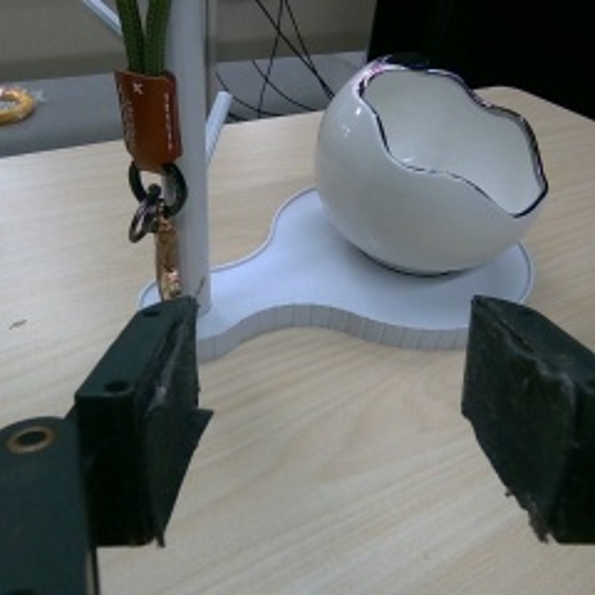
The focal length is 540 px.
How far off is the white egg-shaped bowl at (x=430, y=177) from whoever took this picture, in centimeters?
25.3cm

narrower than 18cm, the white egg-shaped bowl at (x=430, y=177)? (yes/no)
yes

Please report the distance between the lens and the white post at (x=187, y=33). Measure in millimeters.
190mm

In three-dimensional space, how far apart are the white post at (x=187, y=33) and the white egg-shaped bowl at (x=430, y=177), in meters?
0.127m

